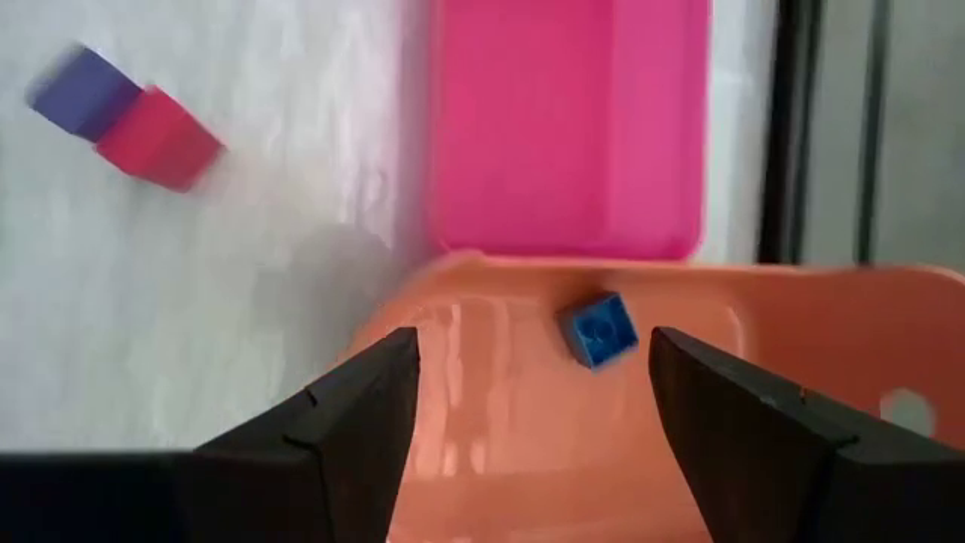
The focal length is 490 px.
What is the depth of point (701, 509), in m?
0.086
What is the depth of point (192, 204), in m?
0.228
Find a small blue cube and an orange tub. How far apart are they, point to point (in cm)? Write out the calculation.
Small blue cube: pixel (599, 328), depth ≈ 26.0 cm
Orange tub: pixel (498, 438), depth ≈ 26.9 cm
Difference in the image plane ≈ 8.1 cm
Depth difference = 26.9 - 26.0 = 0.9 cm
Total distance = √(difference in the image plane² + depth difference²) = √(8.1² + 0.9²) = 8.1 cm
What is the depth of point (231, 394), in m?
0.235
